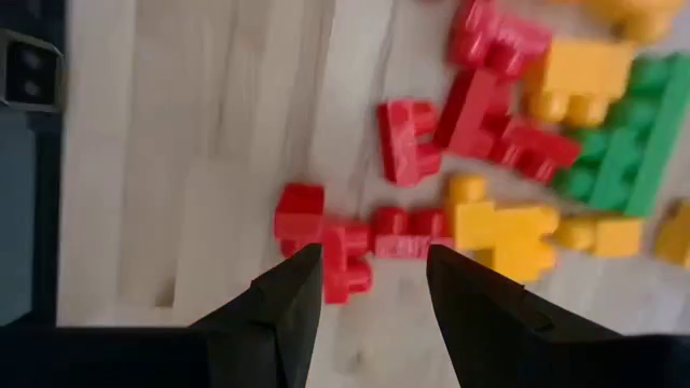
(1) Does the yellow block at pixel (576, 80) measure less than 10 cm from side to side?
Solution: Yes
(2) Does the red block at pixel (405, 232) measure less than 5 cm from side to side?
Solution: Yes
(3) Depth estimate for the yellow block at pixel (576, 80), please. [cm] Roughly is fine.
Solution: 26 cm
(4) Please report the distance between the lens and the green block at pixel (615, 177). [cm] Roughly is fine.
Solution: 28 cm
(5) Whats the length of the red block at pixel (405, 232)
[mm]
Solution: 60 mm
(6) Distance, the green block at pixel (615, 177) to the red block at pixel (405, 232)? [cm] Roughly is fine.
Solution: 18 cm
